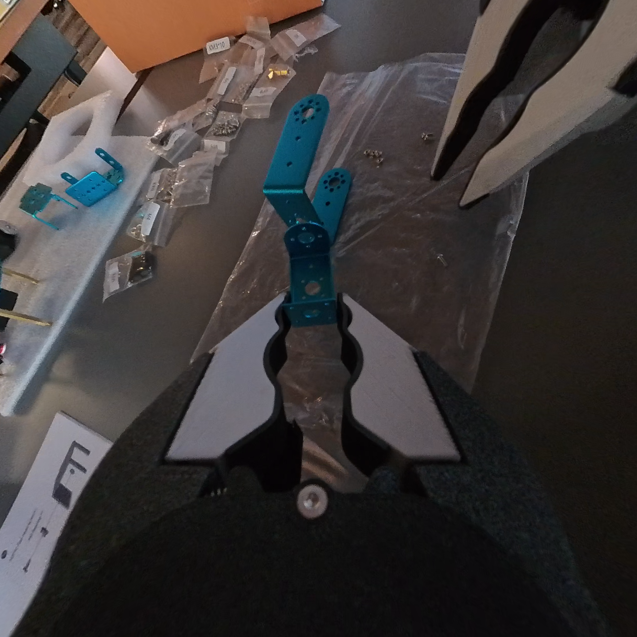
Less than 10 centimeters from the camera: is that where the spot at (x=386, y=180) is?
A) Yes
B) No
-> B
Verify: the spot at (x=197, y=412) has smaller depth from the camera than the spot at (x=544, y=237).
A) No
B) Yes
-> B
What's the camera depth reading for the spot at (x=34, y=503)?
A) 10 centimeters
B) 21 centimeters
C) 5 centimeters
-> B
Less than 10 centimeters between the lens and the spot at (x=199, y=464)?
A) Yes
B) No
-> A
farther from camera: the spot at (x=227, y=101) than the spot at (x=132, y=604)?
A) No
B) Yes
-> B
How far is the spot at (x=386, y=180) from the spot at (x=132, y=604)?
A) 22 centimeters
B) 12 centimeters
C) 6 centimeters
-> A
